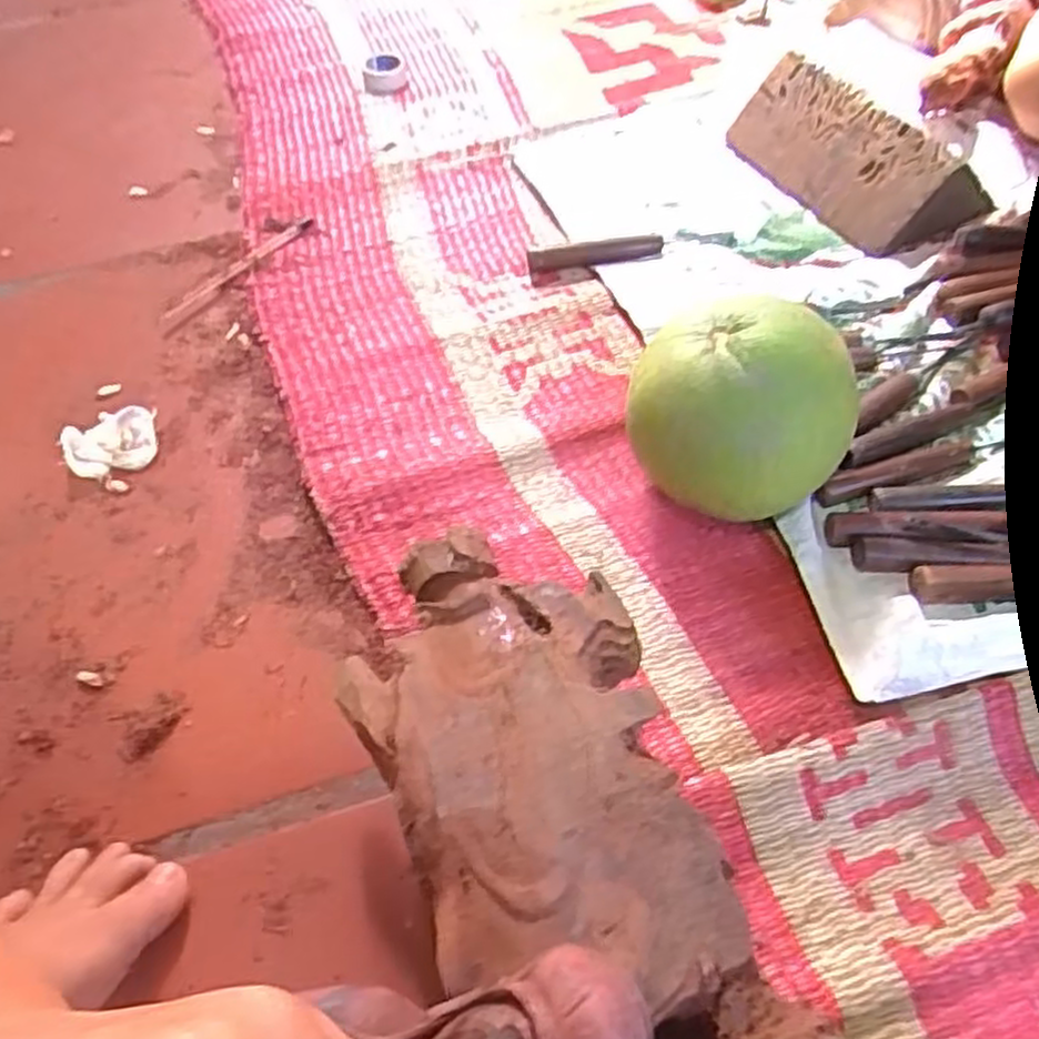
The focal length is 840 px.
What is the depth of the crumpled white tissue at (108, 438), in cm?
60.1
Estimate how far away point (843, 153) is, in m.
0.677
